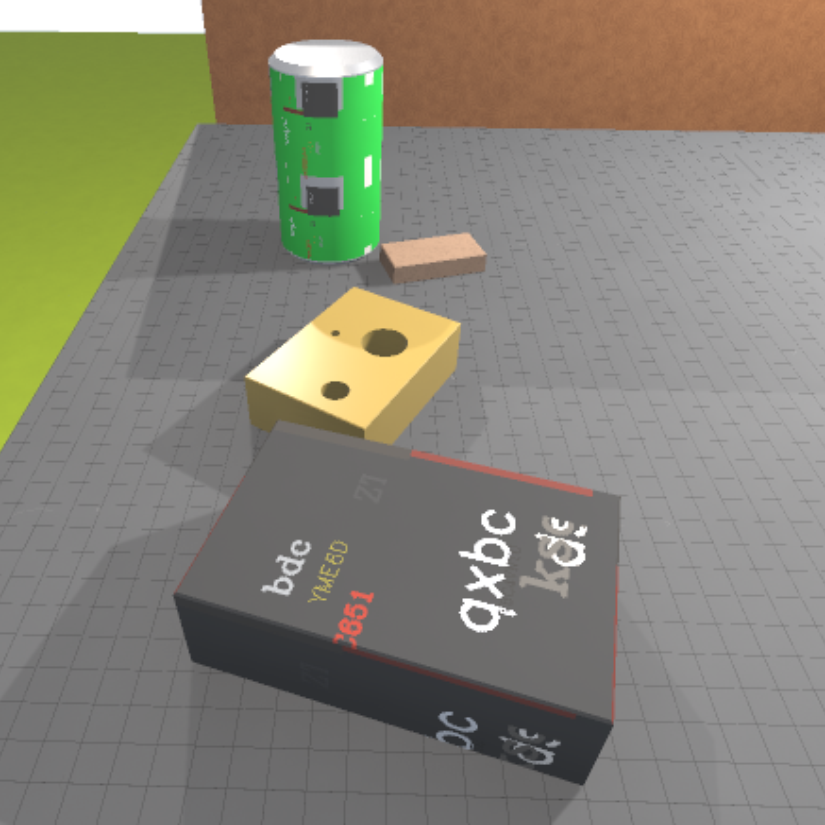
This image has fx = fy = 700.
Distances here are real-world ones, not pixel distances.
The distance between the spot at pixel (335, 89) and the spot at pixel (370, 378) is 0.17 m.
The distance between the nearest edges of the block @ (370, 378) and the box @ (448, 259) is 0.05 m.
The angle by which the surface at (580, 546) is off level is 0°.
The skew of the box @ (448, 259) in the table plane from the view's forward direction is 69°.
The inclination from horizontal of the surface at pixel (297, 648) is 90°.
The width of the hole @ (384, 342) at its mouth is 0.02 m.
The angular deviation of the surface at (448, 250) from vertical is 88°.
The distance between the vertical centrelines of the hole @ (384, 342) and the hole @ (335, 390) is 0.04 m.
